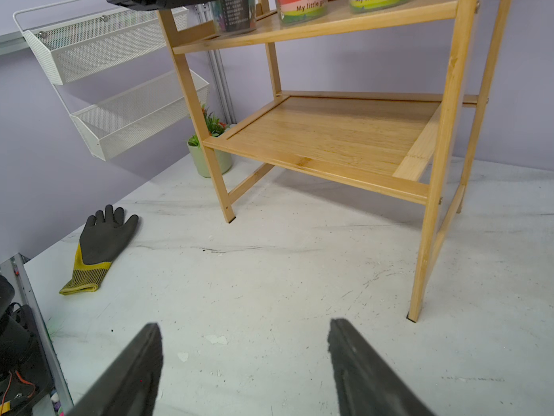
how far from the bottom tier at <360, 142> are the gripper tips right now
0.305 m
